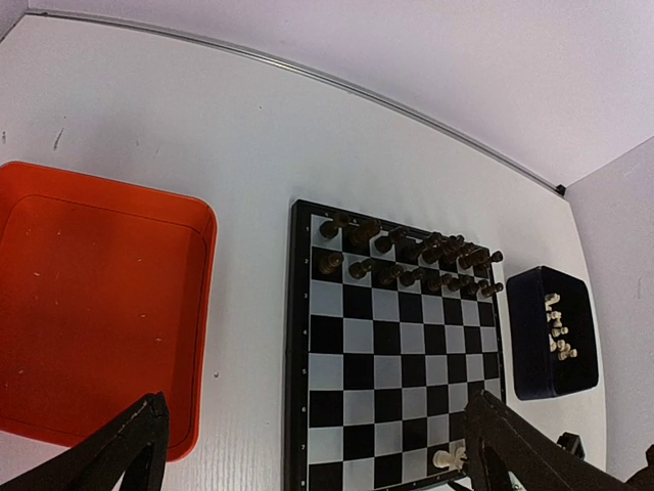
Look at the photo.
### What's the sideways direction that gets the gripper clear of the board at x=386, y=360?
left

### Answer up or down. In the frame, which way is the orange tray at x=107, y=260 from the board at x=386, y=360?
up

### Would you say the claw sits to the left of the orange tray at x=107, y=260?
nope

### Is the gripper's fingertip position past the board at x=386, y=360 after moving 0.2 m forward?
yep

